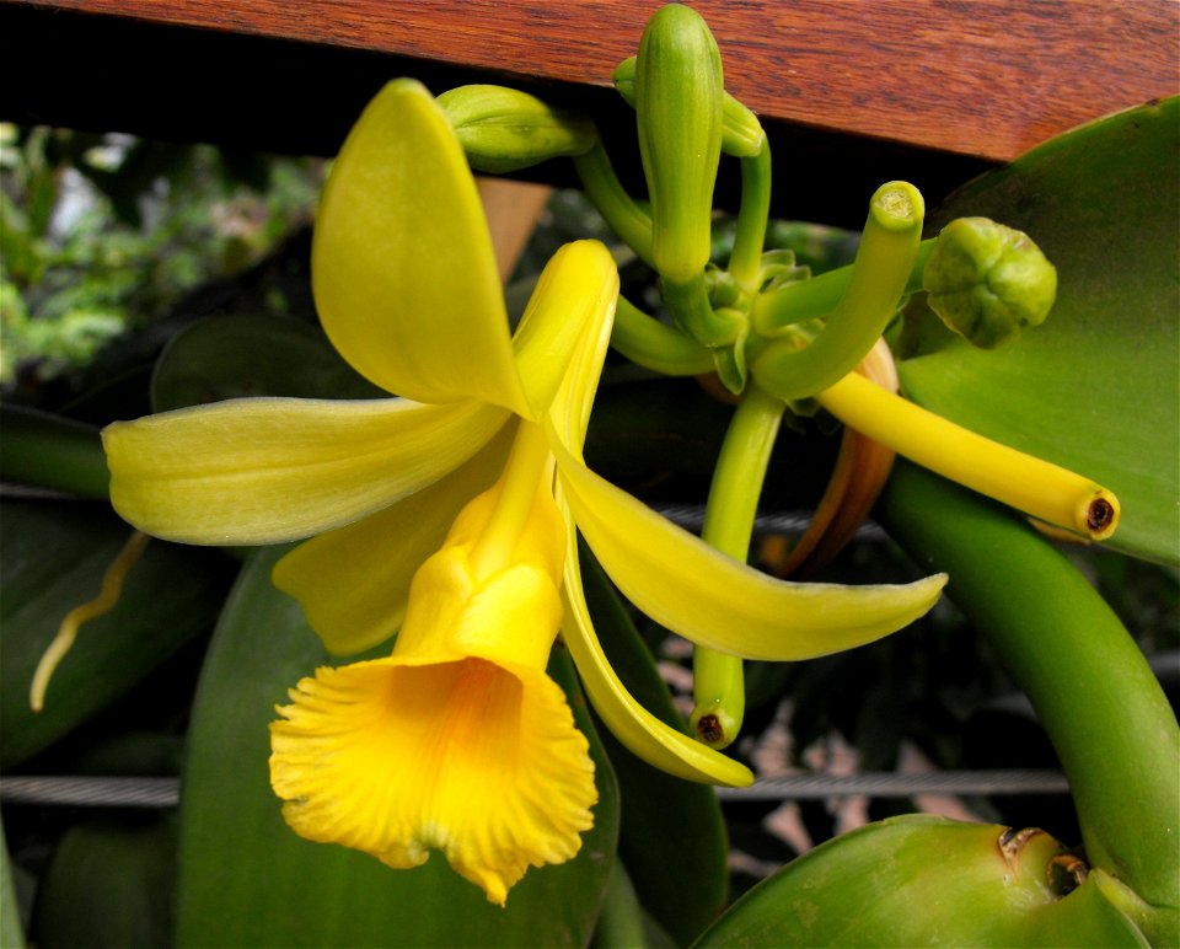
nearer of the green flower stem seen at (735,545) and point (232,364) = the green flower stem seen at (735,545)
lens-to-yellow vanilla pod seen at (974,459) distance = 9.0 in
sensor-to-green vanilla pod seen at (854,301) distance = 7.8 in
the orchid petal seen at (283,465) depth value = 7.7 in
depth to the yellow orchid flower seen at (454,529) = 7.9 in
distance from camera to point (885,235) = 7.4 in
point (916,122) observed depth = 9.3 in
